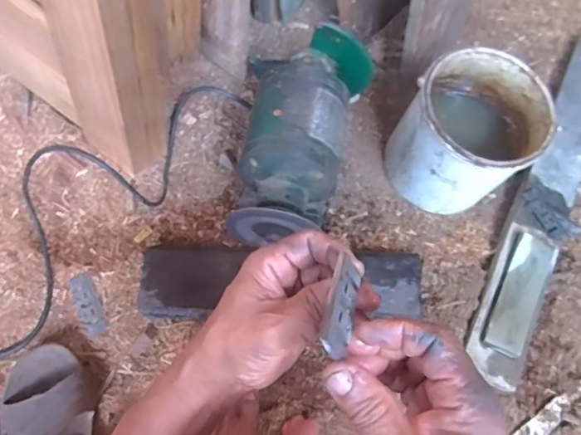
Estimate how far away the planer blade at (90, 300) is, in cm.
70.1
